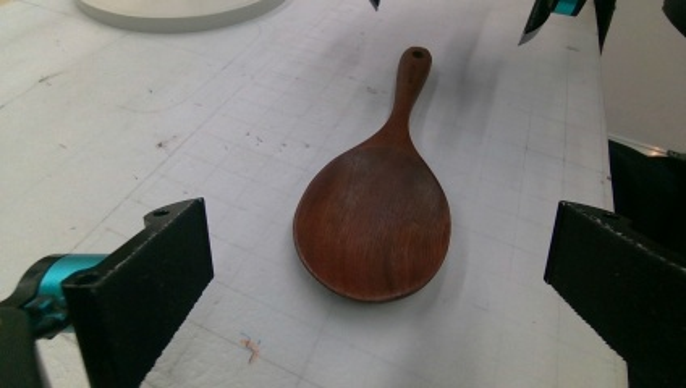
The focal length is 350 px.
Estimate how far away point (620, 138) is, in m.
1.210
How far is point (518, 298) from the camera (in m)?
0.162
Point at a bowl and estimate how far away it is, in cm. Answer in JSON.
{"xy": [376, 222], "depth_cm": 16.9}
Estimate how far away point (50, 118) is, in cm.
22.2
